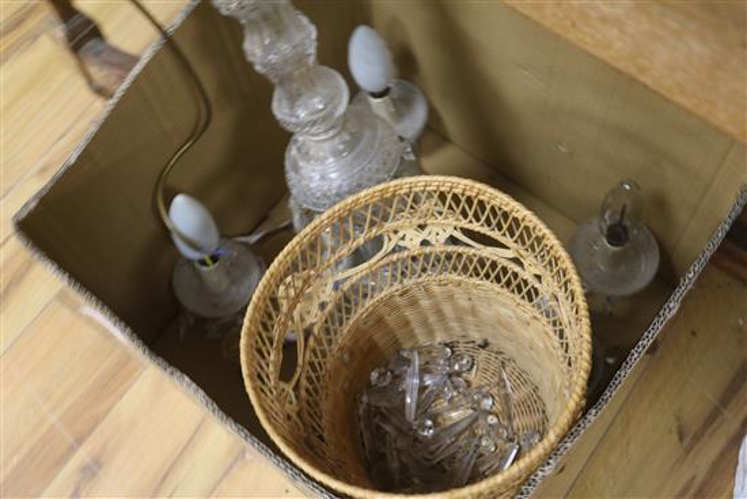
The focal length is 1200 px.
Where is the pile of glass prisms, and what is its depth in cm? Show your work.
Pixel: (438, 422)
Edge pixels: (359, 416), (539, 433)
Size in the image = sqrt((539 - 359)^2 + (433 - 416)^2) = 181 px
Physical size ≈ 16.0 cm
Distance = focal length * physical size / size in the image = 1200 * 16.0 / 181 = 106.1 cm
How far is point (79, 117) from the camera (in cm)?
111.2
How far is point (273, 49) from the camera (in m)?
0.968
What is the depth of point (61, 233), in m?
0.993
